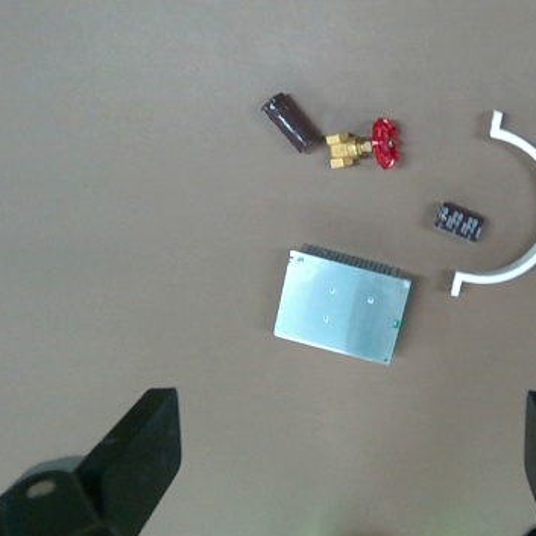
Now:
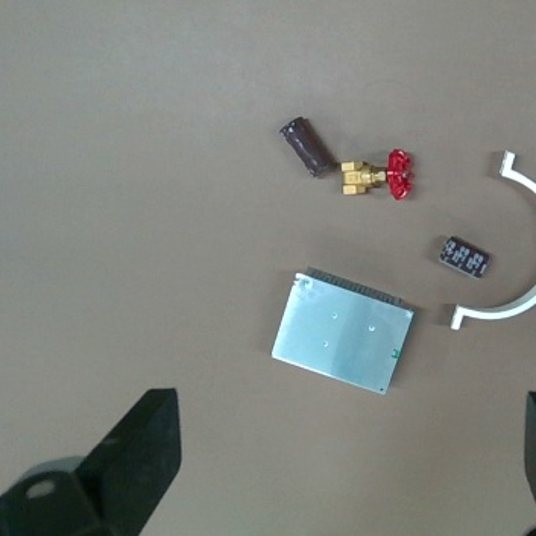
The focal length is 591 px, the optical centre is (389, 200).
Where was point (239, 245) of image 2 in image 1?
[232, 226]
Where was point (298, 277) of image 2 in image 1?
[293, 254]
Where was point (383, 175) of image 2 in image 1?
[369, 145]
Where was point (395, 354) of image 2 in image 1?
[396, 324]
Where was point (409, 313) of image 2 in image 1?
[406, 283]
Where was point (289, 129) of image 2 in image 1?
[270, 106]
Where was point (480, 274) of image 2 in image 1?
[476, 238]
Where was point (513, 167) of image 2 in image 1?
[502, 127]
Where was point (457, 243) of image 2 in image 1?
[450, 208]
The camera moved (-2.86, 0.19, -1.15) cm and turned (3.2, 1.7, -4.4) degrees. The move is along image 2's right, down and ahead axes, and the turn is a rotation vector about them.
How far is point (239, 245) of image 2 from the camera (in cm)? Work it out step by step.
Match in image 1: (232, 226)
Lens distortion: small
Without the rotation = (232, 226) rotated by (-3.2, -1.7, 4.4) degrees = (210, 247)
Parallax in x = 210 - 239 = -29 px
Pixels from centre = 210 - 389 = -179 px
Depth = (focal length × move right - pixels from centre × move ahead) / parallax = (591 × (-2.86) - (-179) × (-1.15)) / (-29) = (-1690.26 - 205.85) / (-29) = -1896.11 / (-29) = 65.4 cm
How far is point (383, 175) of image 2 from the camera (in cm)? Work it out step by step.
Match in image 1: (369, 145)
Lens distortion: small
Without the rotation = (369, 145) rotated by (-3.2, -1.7, 4.4) degrees = (355, 176)
Parallax in x = 355 - 383 = -28 px
Pixels from centre = 355 - 389 = -34 px
Depth = (focal length × move right - pixels from centre × move ahead) / parallax = (591 × (-2.86) - (-34) × (-1.15)) / (-28) = (-1690.26 - 39.1) / (-28) = -1729.36 / (-28) = 61.8 cm
